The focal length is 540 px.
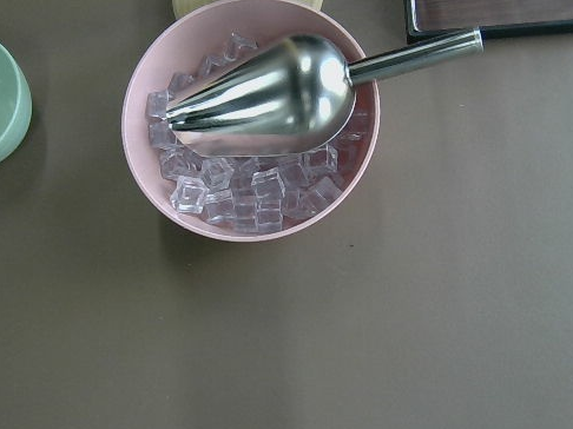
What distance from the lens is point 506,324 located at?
45.1 centimetres

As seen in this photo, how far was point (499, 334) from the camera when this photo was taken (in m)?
0.450

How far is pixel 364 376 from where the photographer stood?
455 millimetres

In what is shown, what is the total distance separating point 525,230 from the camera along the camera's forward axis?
465 millimetres

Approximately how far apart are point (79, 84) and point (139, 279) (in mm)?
207

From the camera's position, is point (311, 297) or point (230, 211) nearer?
point (230, 211)

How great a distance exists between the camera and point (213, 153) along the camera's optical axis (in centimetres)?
43.7

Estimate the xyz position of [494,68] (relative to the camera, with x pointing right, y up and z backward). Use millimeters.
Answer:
(191, 134, -498)

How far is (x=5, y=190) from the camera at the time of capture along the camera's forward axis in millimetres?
531

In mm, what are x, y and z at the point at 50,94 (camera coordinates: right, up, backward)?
(-233, 118, -546)

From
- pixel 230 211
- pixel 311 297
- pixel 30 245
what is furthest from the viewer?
pixel 30 245

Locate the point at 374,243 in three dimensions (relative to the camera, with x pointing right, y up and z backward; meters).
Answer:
(0.077, -0.026, -0.478)

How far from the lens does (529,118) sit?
1.591 feet

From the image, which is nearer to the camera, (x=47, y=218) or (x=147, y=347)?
(x=147, y=347)

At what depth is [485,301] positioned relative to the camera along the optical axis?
0.457 m

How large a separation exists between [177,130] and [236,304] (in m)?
0.159

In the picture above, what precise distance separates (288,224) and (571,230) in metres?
0.243

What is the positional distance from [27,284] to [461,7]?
1.562 feet

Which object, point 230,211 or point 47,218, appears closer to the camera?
point 230,211

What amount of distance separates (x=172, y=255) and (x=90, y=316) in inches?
3.62

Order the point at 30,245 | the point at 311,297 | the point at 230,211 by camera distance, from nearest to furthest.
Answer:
the point at 230,211, the point at 311,297, the point at 30,245

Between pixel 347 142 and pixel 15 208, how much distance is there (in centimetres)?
32.6

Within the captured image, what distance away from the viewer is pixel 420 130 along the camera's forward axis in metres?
0.494
